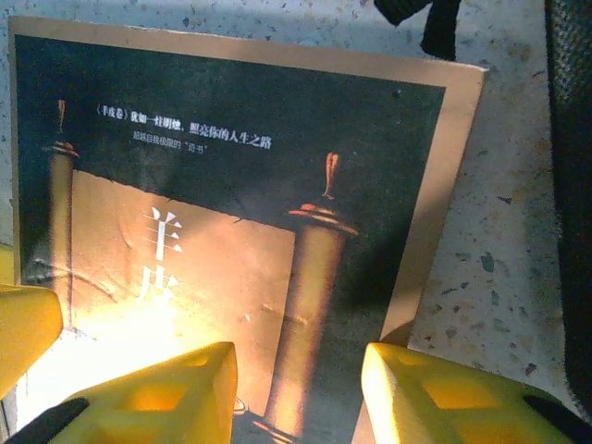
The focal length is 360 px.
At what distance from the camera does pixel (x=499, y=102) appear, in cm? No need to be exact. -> I'd estimate 8 cm.
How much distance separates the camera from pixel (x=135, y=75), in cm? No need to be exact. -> I'd estimate 10 cm.
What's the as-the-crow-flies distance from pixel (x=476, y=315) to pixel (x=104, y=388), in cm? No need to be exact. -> Around 9 cm.
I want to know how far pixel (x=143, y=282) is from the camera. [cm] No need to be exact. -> 11 cm.
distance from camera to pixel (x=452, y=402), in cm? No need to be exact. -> Approximately 7 cm.
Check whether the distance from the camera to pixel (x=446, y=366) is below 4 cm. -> no
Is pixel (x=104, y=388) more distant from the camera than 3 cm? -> yes
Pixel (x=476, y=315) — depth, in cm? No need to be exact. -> The camera is 9 cm from pixel (x=476, y=315).
